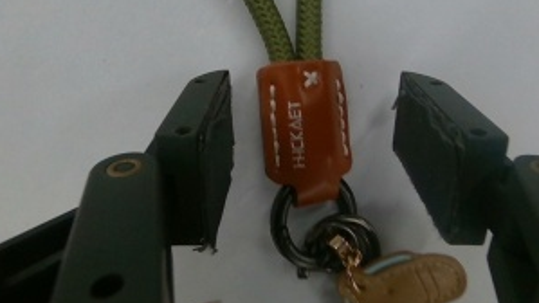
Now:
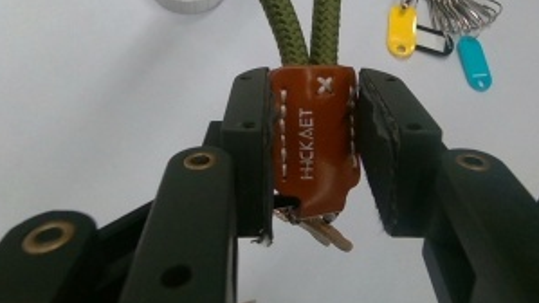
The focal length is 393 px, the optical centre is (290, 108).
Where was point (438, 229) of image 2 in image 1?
on the gripper
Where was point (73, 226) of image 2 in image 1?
on the gripper
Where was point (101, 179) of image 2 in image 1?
out of view
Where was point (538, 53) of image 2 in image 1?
out of view
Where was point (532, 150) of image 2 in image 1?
out of view
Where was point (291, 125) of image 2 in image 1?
moved
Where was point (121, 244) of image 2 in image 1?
on the gripper
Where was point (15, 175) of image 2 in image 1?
out of view
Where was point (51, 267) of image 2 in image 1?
on the gripper
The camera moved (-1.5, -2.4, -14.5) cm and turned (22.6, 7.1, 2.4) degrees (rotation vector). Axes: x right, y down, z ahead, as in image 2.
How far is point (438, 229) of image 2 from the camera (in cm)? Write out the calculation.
Same point in image 1: it moves with the camera, so can't triangulate
Depth: about 7.6 cm
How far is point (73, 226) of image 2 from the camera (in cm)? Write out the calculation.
Same point in image 1: it moves with the camera, so can't triangulate
Depth: about 6.1 cm
